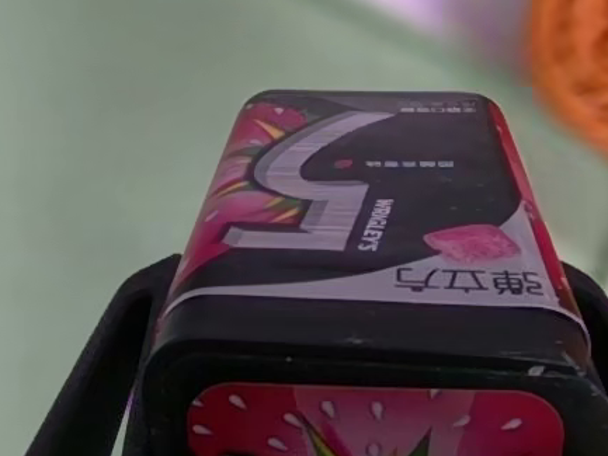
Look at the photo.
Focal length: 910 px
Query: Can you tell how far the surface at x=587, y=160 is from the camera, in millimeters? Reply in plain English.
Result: In this image, the depth of the surface at x=587, y=160 is roughly 353 millimeters.
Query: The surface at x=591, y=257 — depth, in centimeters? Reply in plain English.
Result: The camera sees the surface at x=591, y=257 at a depth of 35.1 centimeters.
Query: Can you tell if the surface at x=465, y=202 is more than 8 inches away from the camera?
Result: Nope.
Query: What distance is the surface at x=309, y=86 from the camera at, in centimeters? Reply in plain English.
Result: Measured from the camera, the surface at x=309, y=86 is 35.0 centimeters away.
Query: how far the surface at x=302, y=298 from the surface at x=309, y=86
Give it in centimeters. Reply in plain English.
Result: From the surface at x=302, y=298 to the surface at x=309, y=86 it is 26.1 centimeters.
